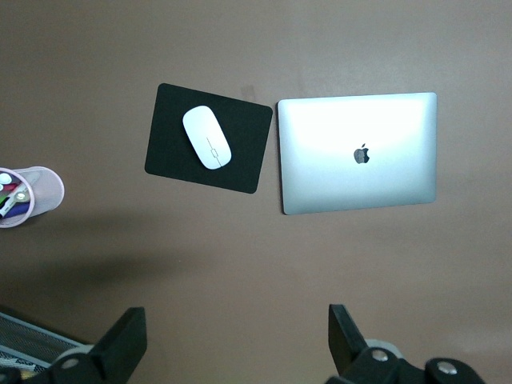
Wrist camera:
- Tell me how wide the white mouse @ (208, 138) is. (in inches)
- 2in.
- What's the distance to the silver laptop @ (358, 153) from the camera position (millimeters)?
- 577mm.
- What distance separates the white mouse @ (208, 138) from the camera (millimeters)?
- 540mm.
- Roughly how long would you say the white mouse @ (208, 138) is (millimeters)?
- 112mm.
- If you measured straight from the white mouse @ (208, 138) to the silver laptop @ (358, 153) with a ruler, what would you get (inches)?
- 11in.
